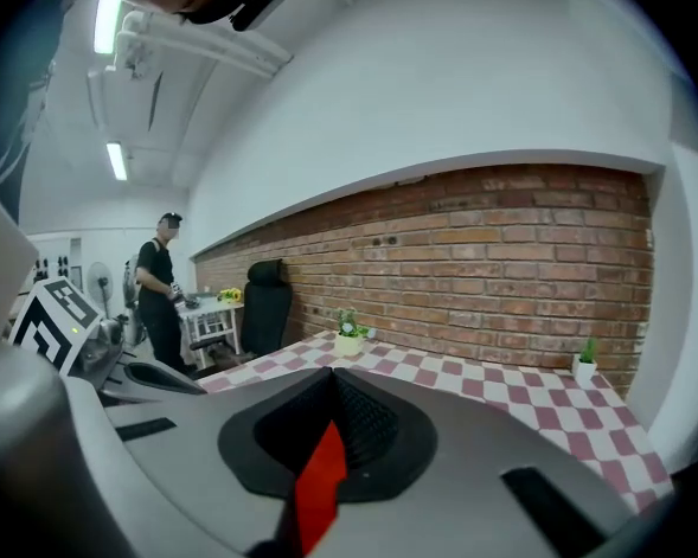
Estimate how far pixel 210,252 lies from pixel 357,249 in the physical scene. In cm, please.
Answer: 263.0 cm
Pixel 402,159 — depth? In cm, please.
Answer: Its depth is about 53.1 cm.
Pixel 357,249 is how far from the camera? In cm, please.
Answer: Looks like 82.2 cm.
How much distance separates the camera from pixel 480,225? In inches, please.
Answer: That's 21.0 in.
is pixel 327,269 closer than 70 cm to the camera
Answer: no
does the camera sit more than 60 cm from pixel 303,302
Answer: yes
